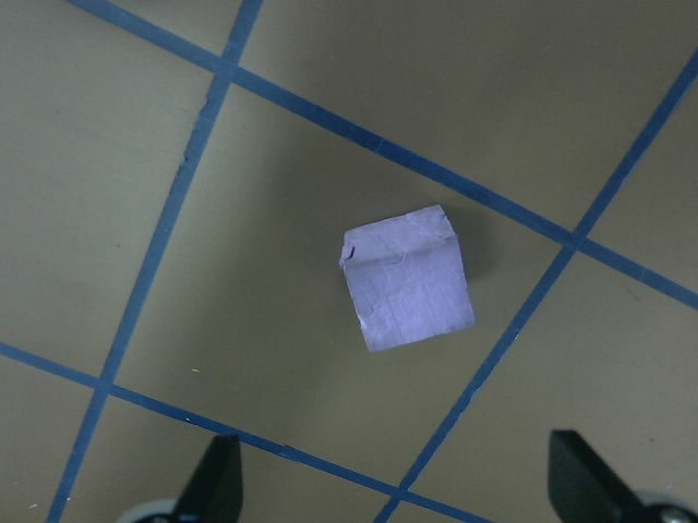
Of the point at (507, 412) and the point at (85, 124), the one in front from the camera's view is the point at (85, 124).
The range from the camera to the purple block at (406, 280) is 26.9 centimetres.
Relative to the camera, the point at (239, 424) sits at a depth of 37.2 centimetres.
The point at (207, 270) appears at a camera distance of 32.8 centimetres.
